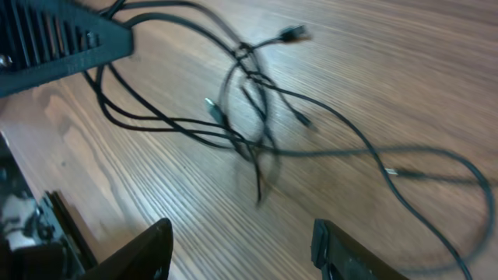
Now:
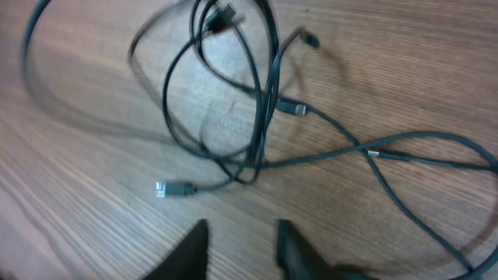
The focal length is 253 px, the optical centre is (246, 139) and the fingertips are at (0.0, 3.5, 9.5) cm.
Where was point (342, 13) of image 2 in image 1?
[397, 48]
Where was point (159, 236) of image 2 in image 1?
[204, 198]
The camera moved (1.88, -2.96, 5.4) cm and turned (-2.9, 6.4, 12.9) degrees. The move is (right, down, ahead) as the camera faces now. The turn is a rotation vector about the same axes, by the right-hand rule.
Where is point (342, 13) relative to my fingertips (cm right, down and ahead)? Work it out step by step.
In image 1: (397, 48)
Lens distortion: small
Corrected for the turn = (397, 48) rotated by (2.9, -6.4, -12.9) degrees = (340, 11)
Parallax in x = 340 - 342 = -2 px, too small to triangulate
Depth by eye ≈ 20.6 cm
Right of the camera = (x - centre x) * depth / focal length = (342 - 246) * 20.6 / 253 = 7.8 cm
Down from the camera = (y - centre y) * depth / focal length = (13 - 139) * 20.6 / 253 = -10.3 cm
Offset = (right, down, depth) - fingertips = (7.8, -10.3, 20.6) - (0.0, 3.5, 9.5) = (7.8, -13.8, 11.1) cm
Is that point where the fingertips would close? no
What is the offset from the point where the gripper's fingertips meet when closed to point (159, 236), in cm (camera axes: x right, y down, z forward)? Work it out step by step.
In image 1: (204, 198)
Lens distortion: small
Corrected for the turn = (204, 198) rotated by (2.9, -6.4, -12.9) degrees = (188, 197)
Parallax in y = 197 - 236 = -39 px
Pixels from centre = 197 - 139 = 58 px
Depth = (focal length * move down - pixels from centre * move ahead) / parallax = (253 * (-2.96) - 58 * 5.4) / (-39) = (-748.88 - 313.2) / (-39) = -1062.08 / (-39) = 27.2 cm
Right of the camera ≈ -9.4 cm
Down from the camera ≈ 10.6 cm
Offset = (right, down, depth) - fingertips = (-9.4, 10.6, 27.2) - (0.0, 3.5, 9.5) = (-9.4, 7.1, 17.7) cm
Is that point where the fingertips would close? no
